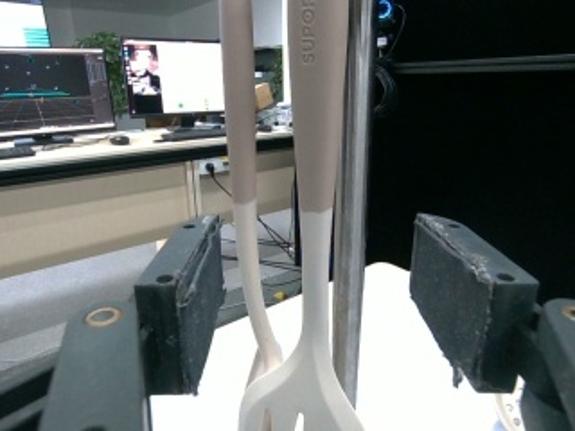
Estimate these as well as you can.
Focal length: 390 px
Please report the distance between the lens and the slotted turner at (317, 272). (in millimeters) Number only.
180
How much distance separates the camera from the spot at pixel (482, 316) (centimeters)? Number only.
7.5
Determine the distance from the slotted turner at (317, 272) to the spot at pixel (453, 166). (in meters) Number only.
1.258
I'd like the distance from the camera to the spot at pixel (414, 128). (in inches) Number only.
54.3
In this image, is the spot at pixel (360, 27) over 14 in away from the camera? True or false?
false
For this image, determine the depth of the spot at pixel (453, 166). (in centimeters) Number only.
129.9
